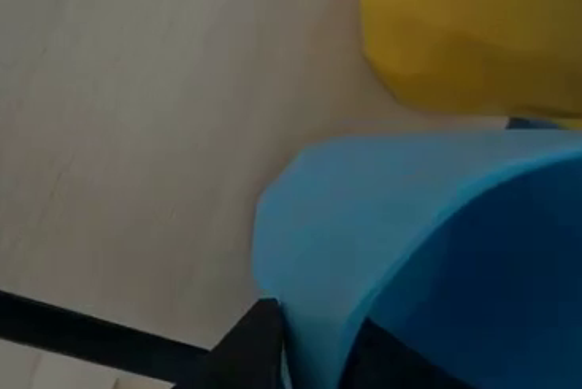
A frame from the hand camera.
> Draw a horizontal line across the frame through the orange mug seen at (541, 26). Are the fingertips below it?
Yes
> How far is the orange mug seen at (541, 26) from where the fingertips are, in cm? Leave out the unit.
9.0
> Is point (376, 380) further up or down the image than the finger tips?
Down
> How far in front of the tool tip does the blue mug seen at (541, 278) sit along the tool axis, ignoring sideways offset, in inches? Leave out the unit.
1.1
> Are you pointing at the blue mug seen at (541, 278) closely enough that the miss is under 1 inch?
No
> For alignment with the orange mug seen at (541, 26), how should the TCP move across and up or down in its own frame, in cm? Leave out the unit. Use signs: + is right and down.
5.6, -6.1
